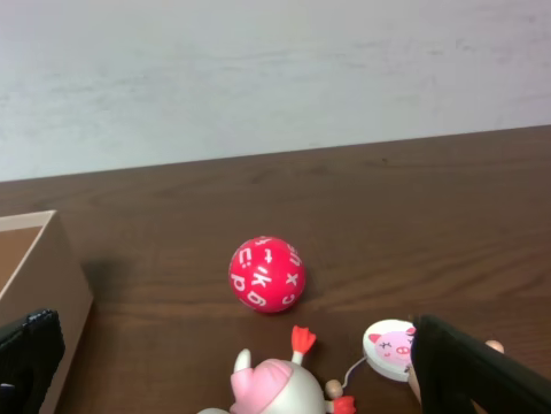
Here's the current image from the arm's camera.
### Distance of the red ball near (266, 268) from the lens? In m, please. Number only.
0.284

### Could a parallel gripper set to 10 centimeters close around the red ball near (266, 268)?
yes

